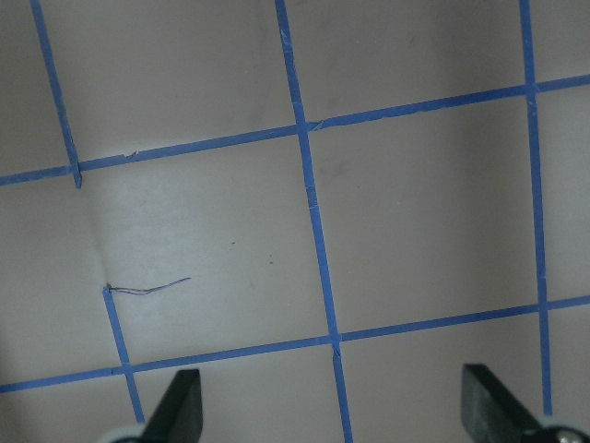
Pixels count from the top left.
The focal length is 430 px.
### From the camera's point of view, is the point at x=33, y=187 more than 600 mm away?
no

### Find the distance between the point at x=400, y=316 and the camera. Report lengths in mm.
488 mm

### Could you estimate how far the point at x=131, y=153 is from the camera? Report lengths in mm.
455 mm

